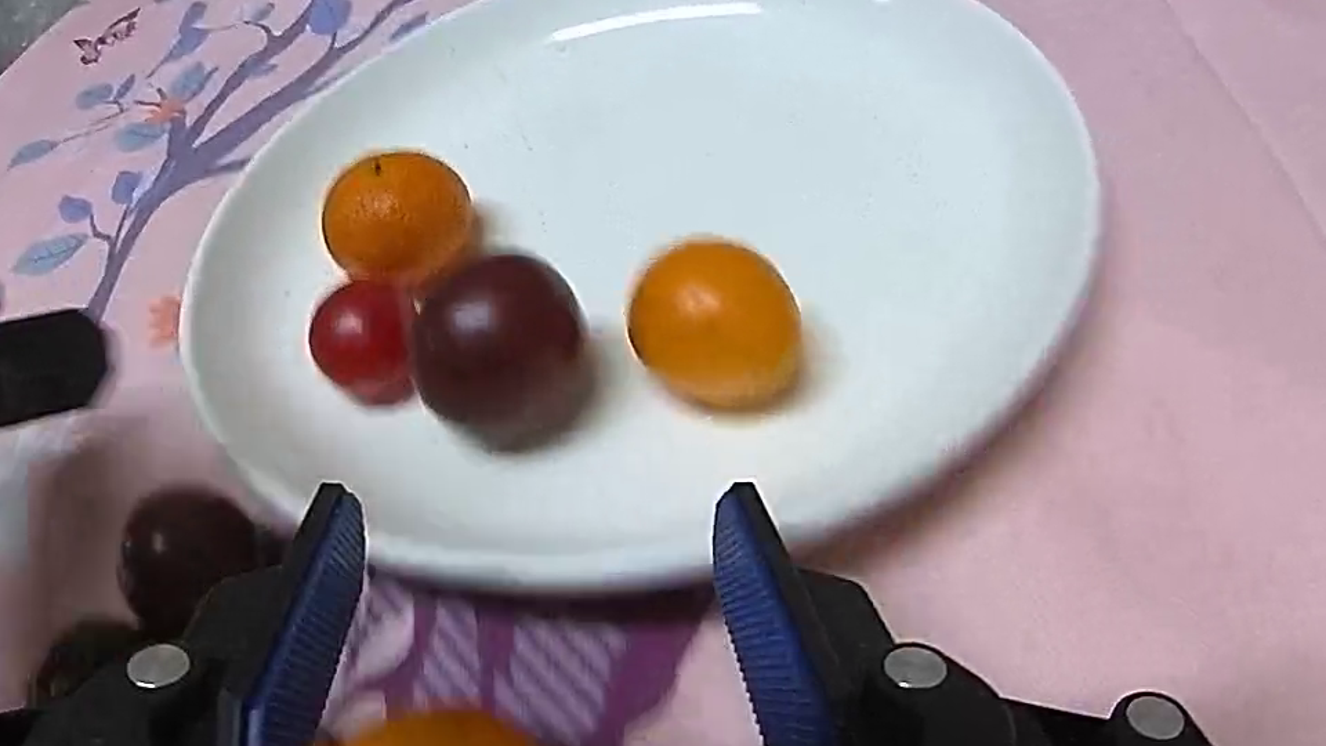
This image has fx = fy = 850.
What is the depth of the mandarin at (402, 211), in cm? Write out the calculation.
Actual size ≈ 4.3 cm
Edge pixels: (333, 258), (457, 175)
Size in pixels = √((457 - 333)² + (258 - 175)²) = 149 px
Depth = focal length · actual size / size in pixels = 850 · 4.3 / 149 = 24.5 cm
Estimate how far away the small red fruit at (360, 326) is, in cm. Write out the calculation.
Actual size ≈ 3.1 cm
Edge pixels: (360, 279), (360, 402)
Size in pixels = 402 - 279 = 123 px
Depth = focal length · actual size / size in pixels = 850 · 3.1 / 123 = 21.4 cm
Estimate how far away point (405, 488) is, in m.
0.19
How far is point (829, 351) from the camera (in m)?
0.19
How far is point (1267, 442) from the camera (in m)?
0.13
